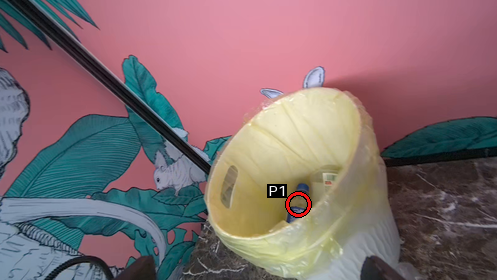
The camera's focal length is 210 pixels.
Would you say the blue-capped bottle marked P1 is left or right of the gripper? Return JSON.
{"result": "right"}
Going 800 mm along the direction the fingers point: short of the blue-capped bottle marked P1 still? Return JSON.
{"result": false}
